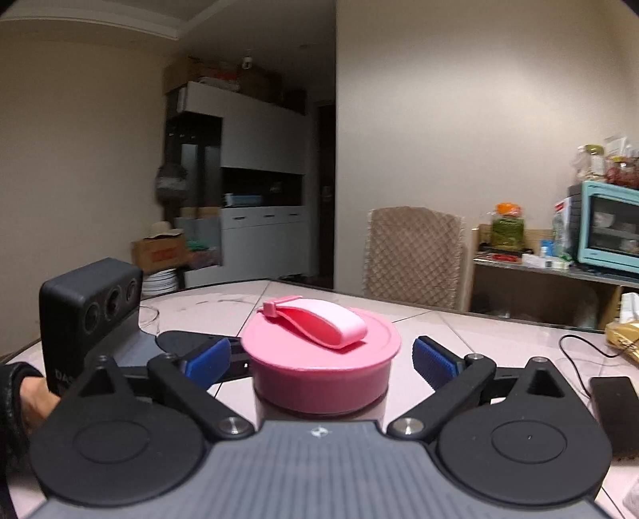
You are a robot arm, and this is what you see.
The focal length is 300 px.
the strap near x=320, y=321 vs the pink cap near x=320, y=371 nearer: the pink cap
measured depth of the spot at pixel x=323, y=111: 3006 mm
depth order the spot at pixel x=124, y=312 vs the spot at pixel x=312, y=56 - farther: the spot at pixel x=312, y=56
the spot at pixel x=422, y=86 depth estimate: 1139 mm
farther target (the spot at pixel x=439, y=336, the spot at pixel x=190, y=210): the spot at pixel x=190, y=210
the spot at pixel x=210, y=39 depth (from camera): 1695 mm
